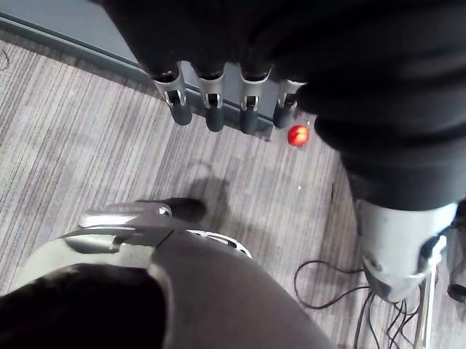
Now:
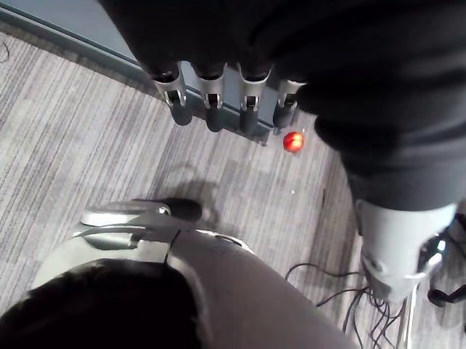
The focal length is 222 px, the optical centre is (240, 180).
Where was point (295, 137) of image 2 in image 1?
[300, 130]
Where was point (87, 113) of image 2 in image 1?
[88, 116]
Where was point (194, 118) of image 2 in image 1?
[194, 116]
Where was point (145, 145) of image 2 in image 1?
[147, 145]
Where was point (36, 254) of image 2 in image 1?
hidden
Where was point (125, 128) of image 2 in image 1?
[126, 129]
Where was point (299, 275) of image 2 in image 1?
[309, 273]
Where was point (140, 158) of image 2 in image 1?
[141, 159]
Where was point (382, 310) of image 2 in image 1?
[399, 307]
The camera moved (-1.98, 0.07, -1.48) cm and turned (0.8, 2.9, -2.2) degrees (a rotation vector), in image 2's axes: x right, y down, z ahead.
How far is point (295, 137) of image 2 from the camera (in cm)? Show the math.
In image 1: (300, 130)
Lens distortion: small
Without the rotation = (300, 130) rotated by (-0.8, -2.9, 2.2) degrees = (290, 136)
Disparity in x = 290 - 295 = -5 px, too small to triangulate
Depth by eye ~ 66.0 cm
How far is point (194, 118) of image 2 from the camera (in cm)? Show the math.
In image 1: (194, 116)
Lens distortion: small
Without the rotation = (194, 116) rotated by (-0.8, -2.9, 2.2) degrees = (185, 117)
Disparity in x = 185 - 194 = -9 px, too small to triangulate
Depth by eye ~ 61.0 cm
